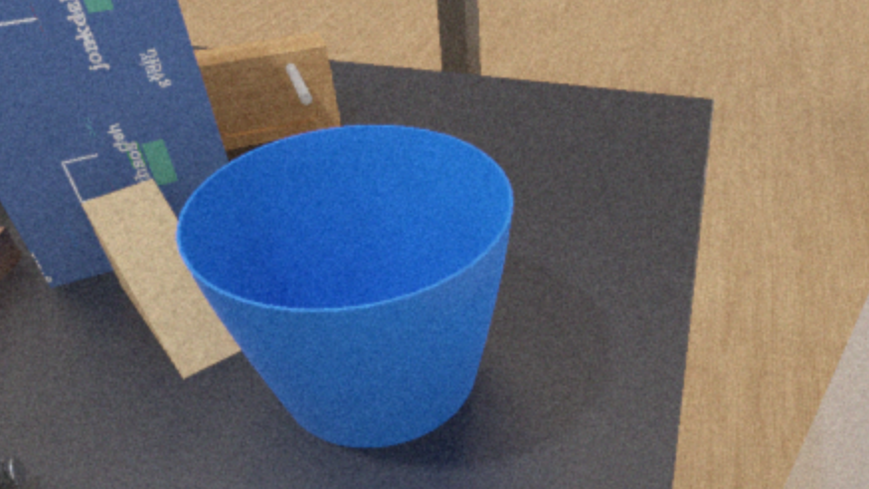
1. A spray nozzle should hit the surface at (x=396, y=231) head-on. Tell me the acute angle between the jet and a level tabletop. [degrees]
12°
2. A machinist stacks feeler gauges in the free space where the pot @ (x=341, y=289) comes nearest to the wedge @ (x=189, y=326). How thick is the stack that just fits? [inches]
1.1 in
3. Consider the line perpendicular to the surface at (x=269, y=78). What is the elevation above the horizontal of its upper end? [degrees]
0°
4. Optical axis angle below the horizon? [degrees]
36°
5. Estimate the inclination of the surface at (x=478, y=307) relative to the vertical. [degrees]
11°
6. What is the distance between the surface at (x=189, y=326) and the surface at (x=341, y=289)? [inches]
3.5 in
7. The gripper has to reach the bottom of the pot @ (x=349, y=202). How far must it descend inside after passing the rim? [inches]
4.4 in
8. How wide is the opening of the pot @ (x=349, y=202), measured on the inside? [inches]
5.9 in
